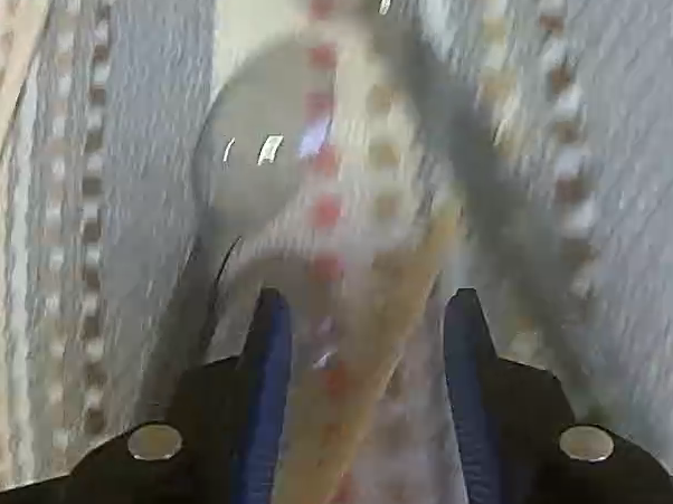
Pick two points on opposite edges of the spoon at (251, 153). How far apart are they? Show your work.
Physical size ≈ 8.6 cm
Endpoints: (156, 333), (309, 47)
Size in pixels = sqrt((309 - 156)^2 + (333 - 47)^2) = 324 px
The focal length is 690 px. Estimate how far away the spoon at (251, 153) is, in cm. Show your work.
Distance = focal length * physical size / size in pixels = 690 * 8.6 / 324 = 18.3 cm
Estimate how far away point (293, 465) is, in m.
0.156
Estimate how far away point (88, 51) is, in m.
0.200
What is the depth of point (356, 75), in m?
0.172
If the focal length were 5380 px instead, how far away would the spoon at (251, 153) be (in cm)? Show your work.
Distance = focal length * physical size / size in pixels = 5380 * 8.6 / 324 = 142.8 cm
